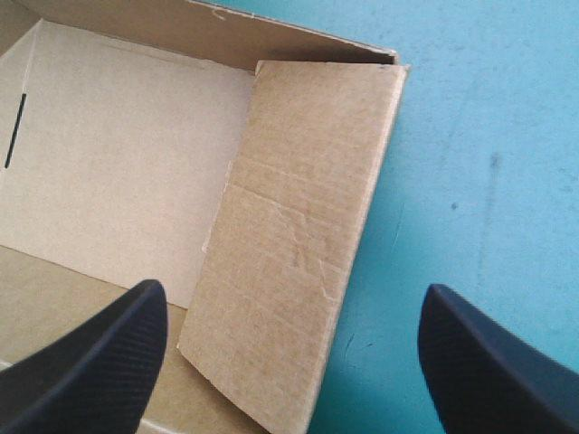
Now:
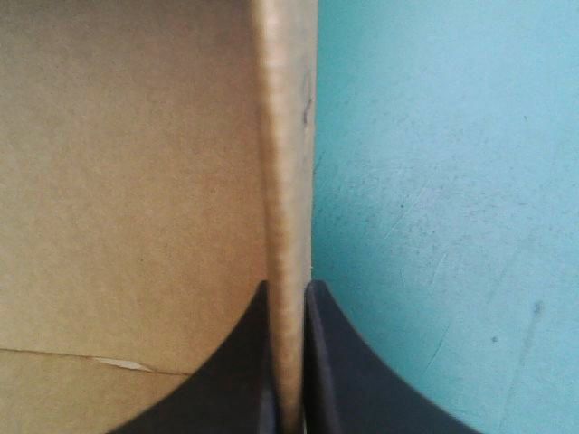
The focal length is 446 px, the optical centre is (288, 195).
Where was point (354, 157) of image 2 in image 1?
hidden
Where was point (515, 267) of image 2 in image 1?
[463, 122]
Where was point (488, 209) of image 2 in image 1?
[422, 64]
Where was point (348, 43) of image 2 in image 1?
out of view
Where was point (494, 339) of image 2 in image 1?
[453, 206]
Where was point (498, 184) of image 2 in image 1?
[428, 33]
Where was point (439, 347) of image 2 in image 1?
[398, 230]
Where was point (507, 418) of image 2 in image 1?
[482, 283]
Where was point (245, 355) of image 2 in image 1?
on the gripper
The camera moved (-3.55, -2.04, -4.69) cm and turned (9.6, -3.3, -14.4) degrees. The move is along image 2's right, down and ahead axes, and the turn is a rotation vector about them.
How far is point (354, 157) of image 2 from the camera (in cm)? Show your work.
In image 1: hidden, so can't triangulate
Depth by eye: about 38.0 cm
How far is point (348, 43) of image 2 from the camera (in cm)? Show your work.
In image 1: out of view, so can't triangulate
Depth by eye: about 40.6 cm
